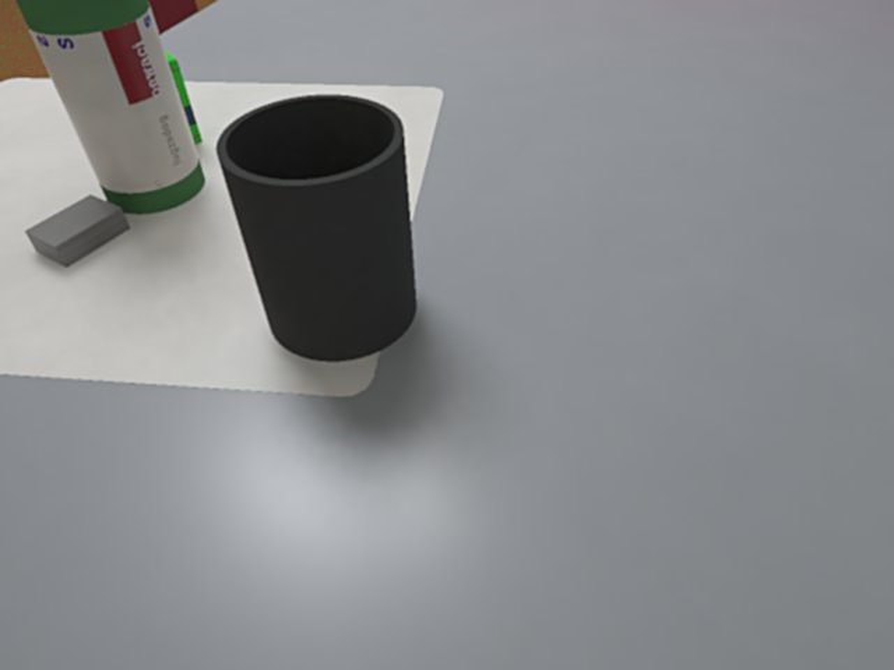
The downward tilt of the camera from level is 45°.
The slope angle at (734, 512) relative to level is 0°.
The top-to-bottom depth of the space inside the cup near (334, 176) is 9.1 cm.
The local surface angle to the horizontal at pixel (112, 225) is 90°.
